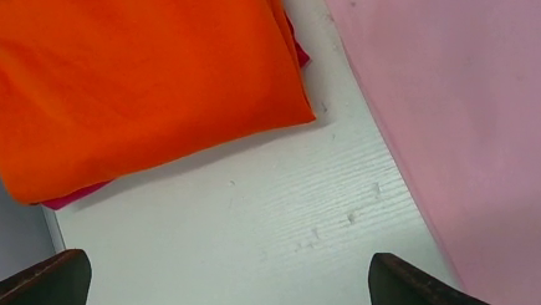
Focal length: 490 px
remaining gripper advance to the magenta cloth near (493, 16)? 22.6 cm
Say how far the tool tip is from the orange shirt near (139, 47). 25.7 cm
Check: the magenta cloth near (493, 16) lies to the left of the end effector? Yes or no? no
